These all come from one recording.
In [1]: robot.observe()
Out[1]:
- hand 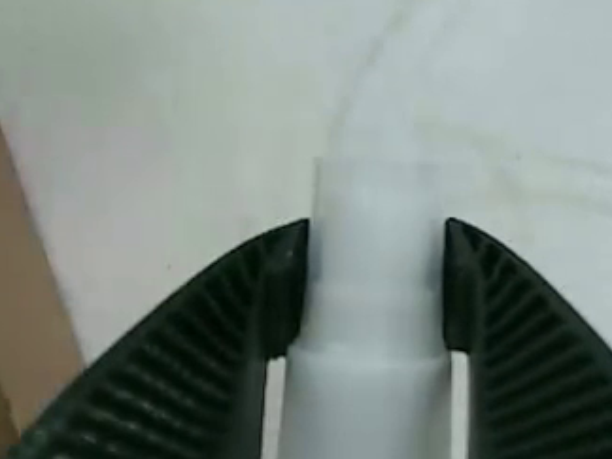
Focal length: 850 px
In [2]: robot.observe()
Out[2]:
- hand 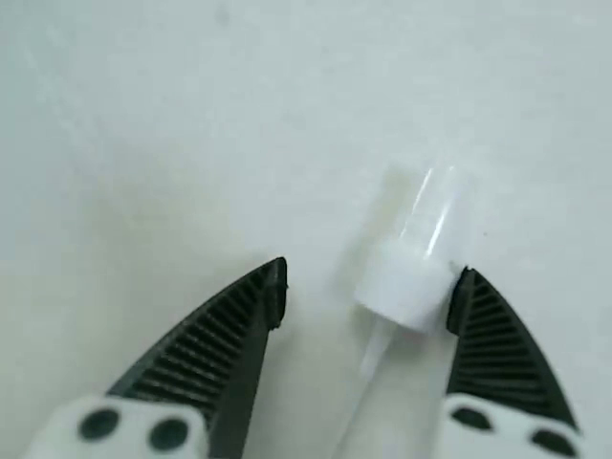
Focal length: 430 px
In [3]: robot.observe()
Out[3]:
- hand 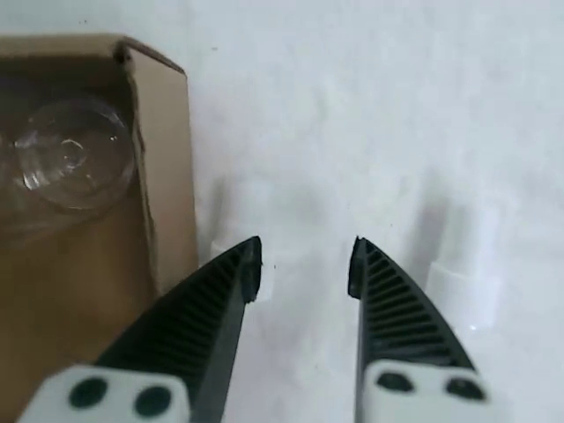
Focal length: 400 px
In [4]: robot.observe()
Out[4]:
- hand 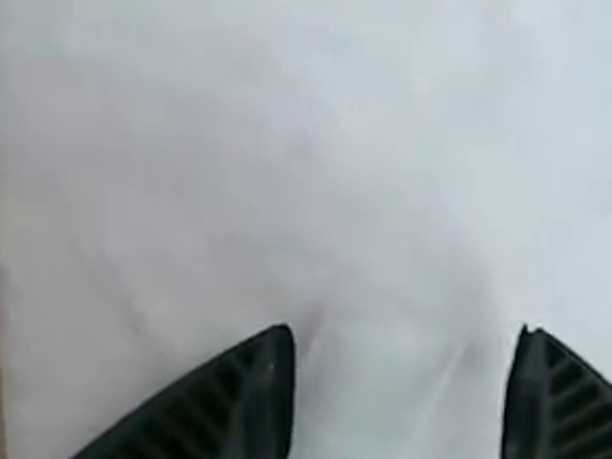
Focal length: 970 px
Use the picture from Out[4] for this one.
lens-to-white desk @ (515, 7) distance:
14 cm
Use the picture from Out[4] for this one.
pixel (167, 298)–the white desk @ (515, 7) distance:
7 cm
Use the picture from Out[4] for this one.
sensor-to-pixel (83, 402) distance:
15 cm
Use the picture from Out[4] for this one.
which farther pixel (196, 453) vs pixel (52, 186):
pixel (52, 186)
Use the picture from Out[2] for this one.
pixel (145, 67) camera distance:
17 cm
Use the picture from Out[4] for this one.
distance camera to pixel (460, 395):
15 cm
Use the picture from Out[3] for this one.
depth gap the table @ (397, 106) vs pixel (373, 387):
7 cm
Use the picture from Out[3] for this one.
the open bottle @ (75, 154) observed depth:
15 cm
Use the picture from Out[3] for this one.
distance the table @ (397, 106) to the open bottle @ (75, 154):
12 cm
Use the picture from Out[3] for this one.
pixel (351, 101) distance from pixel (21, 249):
15 cm
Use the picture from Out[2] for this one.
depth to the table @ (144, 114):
17 cm
